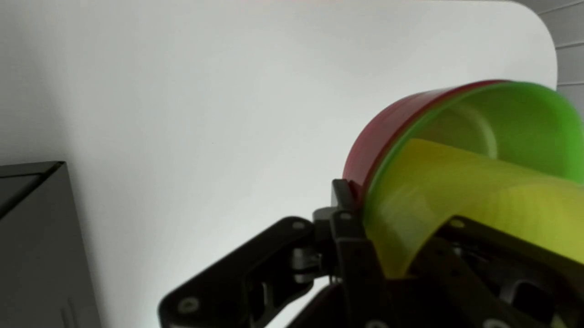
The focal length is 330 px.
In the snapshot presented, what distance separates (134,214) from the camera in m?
0.280

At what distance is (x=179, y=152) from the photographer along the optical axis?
280 millimetres

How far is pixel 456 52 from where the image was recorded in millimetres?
333

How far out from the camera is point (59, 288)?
0.700ft

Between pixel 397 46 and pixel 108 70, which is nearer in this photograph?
pixel 108 70

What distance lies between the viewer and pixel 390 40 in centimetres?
31.1

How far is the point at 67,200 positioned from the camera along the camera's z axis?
9.42 inches

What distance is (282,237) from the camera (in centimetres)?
11.2

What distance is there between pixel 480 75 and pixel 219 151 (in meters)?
0.275

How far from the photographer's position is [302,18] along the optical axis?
286 mm

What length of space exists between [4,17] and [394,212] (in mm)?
287

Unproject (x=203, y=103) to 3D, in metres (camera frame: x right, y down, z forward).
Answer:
(-0.076, -0.052, 0.277)

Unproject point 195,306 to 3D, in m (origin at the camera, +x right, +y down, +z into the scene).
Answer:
(-0.025, 0.035, 0.083)

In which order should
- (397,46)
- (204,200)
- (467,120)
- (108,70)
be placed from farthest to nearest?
(397,46) → (204,200) → (108,70) → (467,120)

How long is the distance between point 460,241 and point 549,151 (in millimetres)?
95

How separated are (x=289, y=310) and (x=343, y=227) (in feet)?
0.112

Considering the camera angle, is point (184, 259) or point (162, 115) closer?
point (162, 115)
